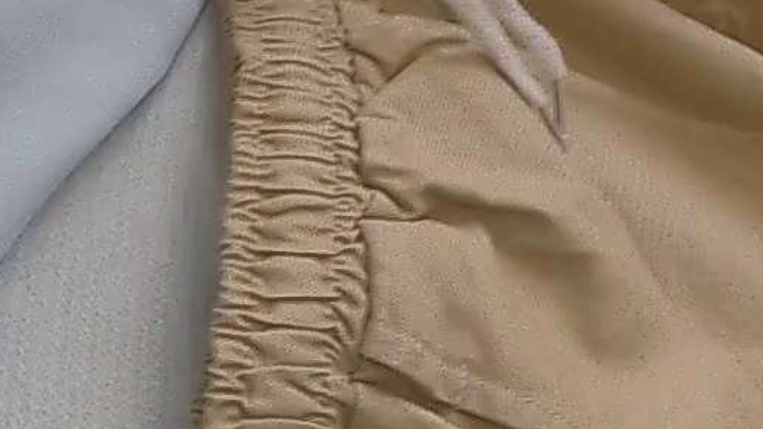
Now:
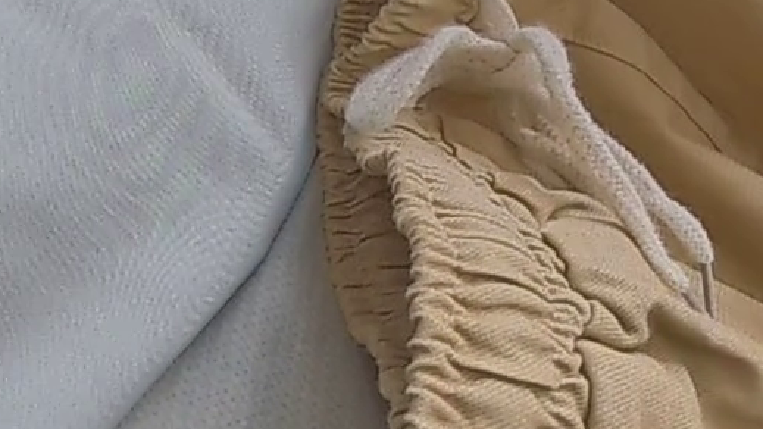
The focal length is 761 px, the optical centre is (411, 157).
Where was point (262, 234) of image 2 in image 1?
[165, 48]
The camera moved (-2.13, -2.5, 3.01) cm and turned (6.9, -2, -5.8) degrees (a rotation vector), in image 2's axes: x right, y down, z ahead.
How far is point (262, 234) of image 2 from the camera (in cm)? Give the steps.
Match in image 1: (165, 48)
Lens distortion: too large to triangulate
Depth ≈ 14.7 cm
